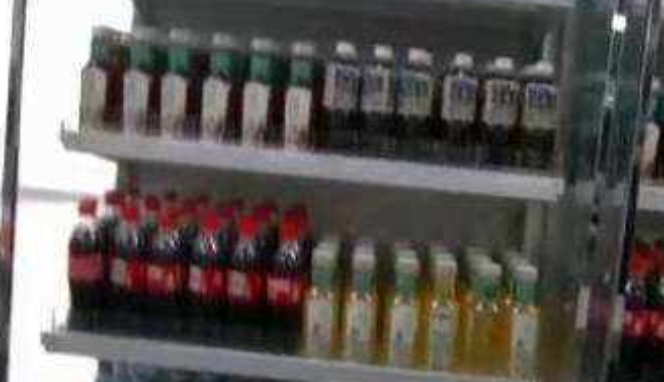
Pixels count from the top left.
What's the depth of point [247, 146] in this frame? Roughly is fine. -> 122 cm
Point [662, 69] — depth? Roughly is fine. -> 144 cm
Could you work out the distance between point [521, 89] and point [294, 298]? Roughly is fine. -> 56 cm
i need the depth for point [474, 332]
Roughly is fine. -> 117 cm
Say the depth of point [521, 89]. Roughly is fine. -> 121 cm
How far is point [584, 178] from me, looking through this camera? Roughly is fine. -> 108 cm
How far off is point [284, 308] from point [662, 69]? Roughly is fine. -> 97 cm
